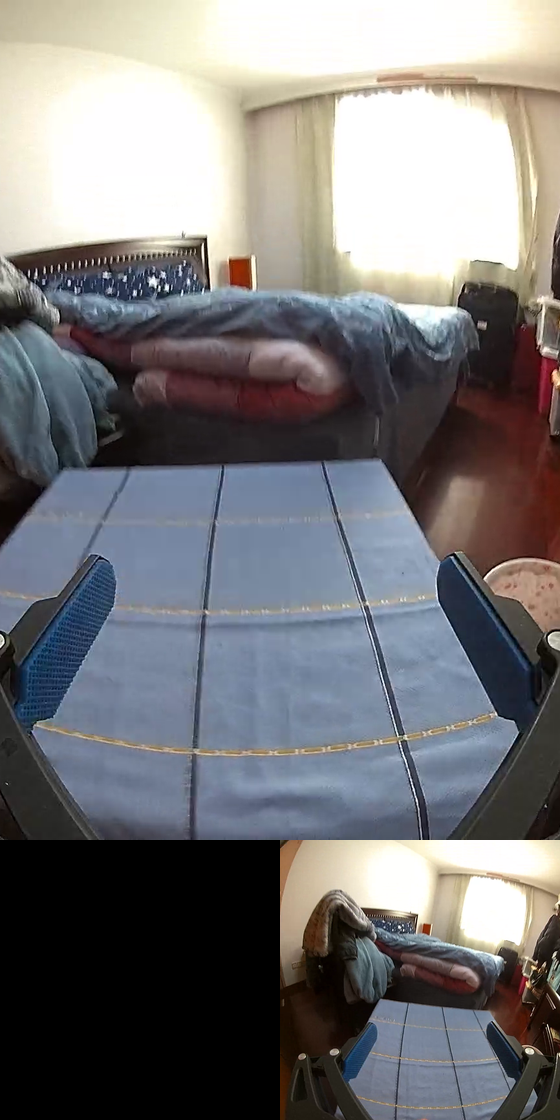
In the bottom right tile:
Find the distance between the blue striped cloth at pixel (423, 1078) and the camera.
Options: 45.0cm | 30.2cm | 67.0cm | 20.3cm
30.2cm
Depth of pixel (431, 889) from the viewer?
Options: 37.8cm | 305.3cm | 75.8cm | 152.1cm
305.3cm
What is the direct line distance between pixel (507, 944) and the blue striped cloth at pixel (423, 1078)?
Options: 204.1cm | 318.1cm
318.1cm
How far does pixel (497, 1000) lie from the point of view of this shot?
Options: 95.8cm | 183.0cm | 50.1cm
183.0cm
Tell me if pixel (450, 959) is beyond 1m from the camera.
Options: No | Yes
No
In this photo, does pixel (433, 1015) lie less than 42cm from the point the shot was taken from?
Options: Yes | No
No
